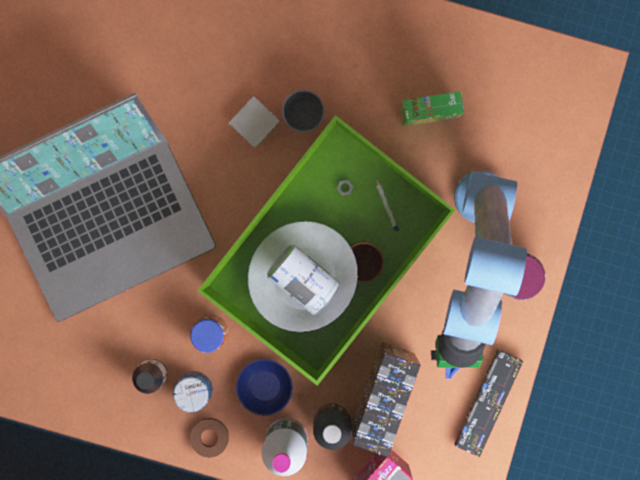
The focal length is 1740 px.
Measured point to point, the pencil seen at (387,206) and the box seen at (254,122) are 0.28m apart.
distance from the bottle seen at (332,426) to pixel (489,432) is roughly 0.31m
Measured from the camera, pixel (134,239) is 3.12m away.
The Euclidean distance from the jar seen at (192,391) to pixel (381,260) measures 0.41m.
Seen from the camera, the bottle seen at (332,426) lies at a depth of 2.97m.
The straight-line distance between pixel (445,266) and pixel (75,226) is 0.67m.
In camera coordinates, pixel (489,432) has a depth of 3.09m.
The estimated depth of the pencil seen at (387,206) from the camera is 3.11m.
